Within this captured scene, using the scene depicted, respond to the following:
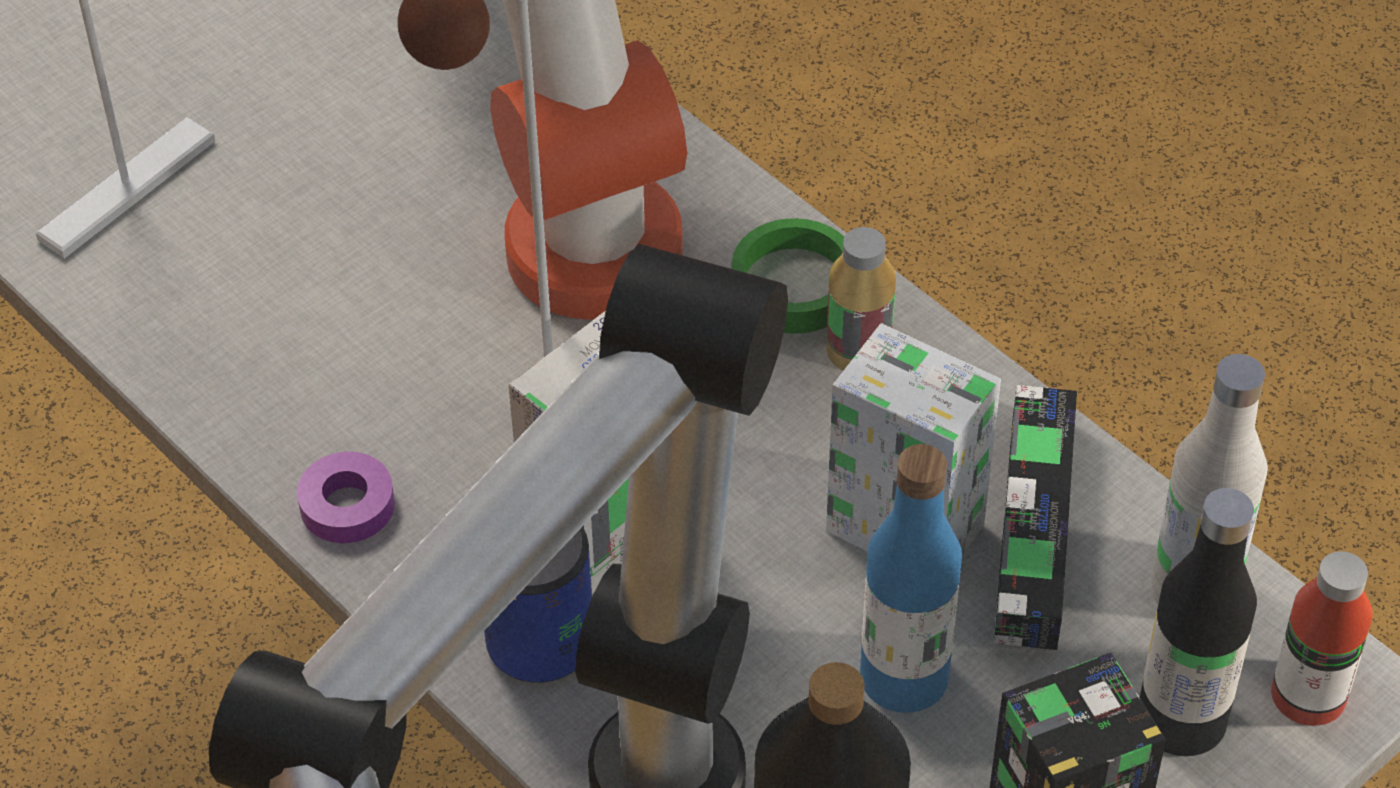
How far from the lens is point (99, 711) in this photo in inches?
115.63

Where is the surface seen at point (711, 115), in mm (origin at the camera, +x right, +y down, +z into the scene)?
(14, -339, 3480)

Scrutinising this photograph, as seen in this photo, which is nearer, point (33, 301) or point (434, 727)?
point (33, 301)

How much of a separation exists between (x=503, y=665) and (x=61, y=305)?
1.581 feet

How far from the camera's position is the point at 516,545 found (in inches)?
61.72

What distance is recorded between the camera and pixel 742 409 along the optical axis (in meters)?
1.58

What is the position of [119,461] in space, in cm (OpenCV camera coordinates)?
(-63.9, 7.4, 314.5)

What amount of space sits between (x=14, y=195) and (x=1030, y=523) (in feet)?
2.74

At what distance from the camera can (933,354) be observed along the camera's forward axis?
1890 mm

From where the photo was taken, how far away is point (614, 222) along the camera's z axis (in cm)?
208.6

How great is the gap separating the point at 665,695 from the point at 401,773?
48.34 inches

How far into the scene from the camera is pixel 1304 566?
119.79 inches

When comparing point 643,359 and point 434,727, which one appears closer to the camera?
point 643,359

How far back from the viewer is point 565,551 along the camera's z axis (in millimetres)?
1854

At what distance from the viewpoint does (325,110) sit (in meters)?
2.27

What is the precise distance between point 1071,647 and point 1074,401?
0.619ft

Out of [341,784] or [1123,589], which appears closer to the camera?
[341,784]

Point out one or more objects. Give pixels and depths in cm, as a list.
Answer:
- bottle (1323, 642): 182.2 cm
